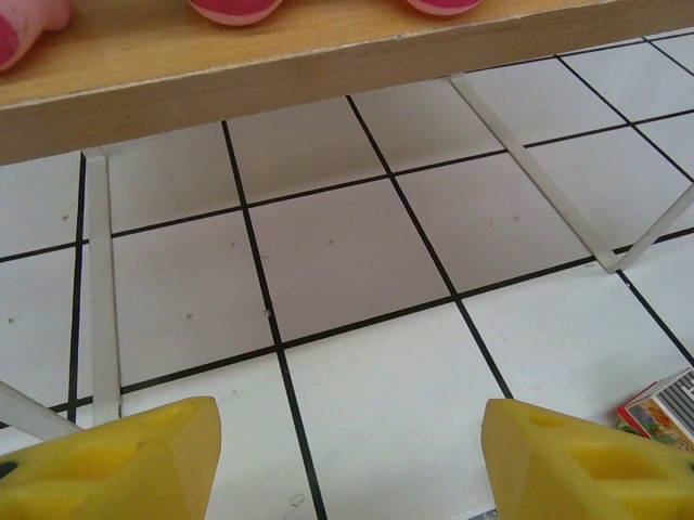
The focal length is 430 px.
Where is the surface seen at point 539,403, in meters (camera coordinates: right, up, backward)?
(0.094, -0.068, -0.205)

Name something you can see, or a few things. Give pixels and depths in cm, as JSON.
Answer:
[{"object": "shelf", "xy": [271, 65], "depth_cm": 8.1}, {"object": "tiled table", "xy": [358, 260], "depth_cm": 25.1}]

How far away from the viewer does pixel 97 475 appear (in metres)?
0.07

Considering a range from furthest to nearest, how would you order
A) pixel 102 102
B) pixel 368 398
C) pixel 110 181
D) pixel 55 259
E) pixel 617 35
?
pixel 110 181 > pixel 55 259 > pixel 368 398 > pixel 617 35 > pixel 102 102

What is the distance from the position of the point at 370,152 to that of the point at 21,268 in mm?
228

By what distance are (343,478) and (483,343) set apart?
96mm

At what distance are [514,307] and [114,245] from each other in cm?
23.4

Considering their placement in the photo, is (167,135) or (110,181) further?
(167,135)

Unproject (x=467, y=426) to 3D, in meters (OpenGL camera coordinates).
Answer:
(0.057, -0.076, -0.198)

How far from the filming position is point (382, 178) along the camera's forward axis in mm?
291

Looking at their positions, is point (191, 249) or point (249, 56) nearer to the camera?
point (249, 56)

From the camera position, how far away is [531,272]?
9.78 inches

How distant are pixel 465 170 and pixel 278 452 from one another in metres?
0.21

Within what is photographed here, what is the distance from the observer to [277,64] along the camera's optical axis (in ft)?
0.27

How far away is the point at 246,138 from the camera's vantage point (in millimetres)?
312

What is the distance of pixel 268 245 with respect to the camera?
256 millimetres

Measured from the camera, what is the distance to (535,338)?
0.736 feet

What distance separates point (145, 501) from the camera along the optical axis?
6.3cm
